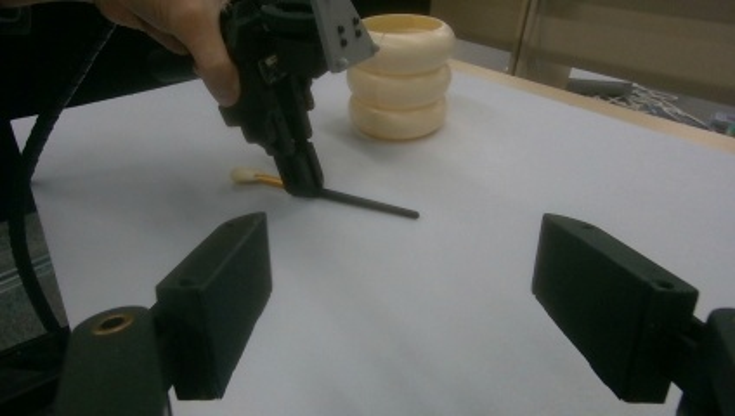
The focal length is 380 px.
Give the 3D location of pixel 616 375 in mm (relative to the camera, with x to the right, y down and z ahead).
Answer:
(51, 34, 76)

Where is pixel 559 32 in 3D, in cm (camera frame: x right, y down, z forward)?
(66.1, -60.6, 128.8)

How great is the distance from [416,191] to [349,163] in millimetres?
71

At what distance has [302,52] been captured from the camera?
8.57 inches

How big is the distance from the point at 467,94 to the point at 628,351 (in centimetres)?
43.2

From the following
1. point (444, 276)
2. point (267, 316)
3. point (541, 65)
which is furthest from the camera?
point (541, 65)

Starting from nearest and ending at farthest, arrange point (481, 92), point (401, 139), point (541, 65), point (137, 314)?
point (137, 314), point (401, 139), point (481, 92), point (541, 65)

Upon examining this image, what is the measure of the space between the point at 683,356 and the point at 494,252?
18.8 cm

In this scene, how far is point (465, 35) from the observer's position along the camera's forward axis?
4.892 ft

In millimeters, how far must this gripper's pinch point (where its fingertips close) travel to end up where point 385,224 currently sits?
164

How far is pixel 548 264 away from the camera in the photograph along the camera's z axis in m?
0.099

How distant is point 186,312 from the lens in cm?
6.6

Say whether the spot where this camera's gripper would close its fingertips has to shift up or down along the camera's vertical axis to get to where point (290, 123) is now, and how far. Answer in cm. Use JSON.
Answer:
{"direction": "up", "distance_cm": 6.8}

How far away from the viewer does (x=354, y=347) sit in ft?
0.655

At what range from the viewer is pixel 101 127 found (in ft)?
1.295

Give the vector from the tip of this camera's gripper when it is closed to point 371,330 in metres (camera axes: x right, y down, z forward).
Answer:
(-0.006, 0.061, 0.096)

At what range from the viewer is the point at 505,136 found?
38.0 cm

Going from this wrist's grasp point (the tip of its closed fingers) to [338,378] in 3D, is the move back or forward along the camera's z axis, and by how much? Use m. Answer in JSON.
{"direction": "forward", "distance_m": 0.075}

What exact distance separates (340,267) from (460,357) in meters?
0.091

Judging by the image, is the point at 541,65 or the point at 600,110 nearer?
the point at 600,110

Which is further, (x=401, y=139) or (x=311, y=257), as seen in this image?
(x=401, y=139)

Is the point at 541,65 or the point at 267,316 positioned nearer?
the point at 267,316

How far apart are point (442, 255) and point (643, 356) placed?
18.0 centimetres

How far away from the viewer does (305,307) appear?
0.220m

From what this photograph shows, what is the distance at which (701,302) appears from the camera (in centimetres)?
21.9

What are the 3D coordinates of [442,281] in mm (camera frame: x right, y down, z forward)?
(47, 46, 235)

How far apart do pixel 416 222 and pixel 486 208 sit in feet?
0.188
